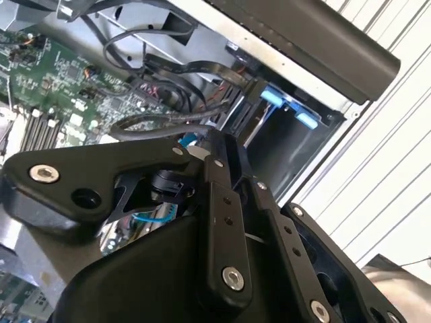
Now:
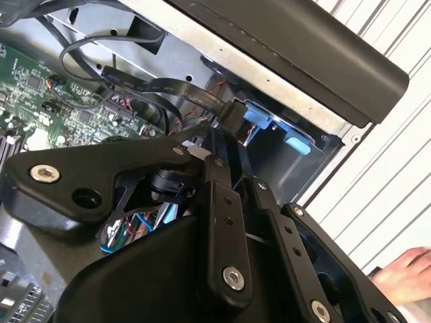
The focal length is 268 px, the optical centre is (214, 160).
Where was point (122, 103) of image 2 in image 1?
[150, 91]
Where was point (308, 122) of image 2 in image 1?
[316, 100]
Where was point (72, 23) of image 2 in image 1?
[116, 19]
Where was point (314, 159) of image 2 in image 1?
[320, 134]
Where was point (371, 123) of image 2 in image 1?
[368, 101]
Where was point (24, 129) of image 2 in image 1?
[62, 114]
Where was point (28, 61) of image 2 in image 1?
[69, 53]
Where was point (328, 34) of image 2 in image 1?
[332, 26]
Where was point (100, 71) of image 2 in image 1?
[130, 62]
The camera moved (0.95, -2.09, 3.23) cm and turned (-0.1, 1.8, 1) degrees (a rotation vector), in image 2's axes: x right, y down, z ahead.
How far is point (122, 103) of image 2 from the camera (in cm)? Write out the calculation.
Same point in image 1: (150, 91)
Lens distortion: small
Corrected for the turn = (150, 91) rotated by (0.1, -1.8, -1) degrees = (140, 91)
Parallax in x = 140 - 122 = 18 px
Pixels from centre = 140 - 214 = -74 px
Depth = (focal length · move right - pixels from centre · move ahead) / parallax = (268 · 0.95 - (-74) · 3.23) / 18 = (254.6 - (-239.02)) / 18 = 493.62 / 18 = 27.4 cm
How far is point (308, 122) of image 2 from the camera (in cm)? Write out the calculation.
Same point in image 1: (316, 100)
Lens distortion: small
Corrected for the turn = (316, 100) rotated by (0.1, -1.8, -1) degrees = (305, 99)
Parallax in y = 99 - 122 = -23 px
Pixels from centre = 99 - 160 = -61 px
Depth = (focal length · move down - pixels from centre · move ahead) / parallax = (268 · (-2.09) - (-61) · 3.23) / (-23) = (-560.12 - (-197.03)) / (-23) = -363.09 / (-23) = 15.8 cm
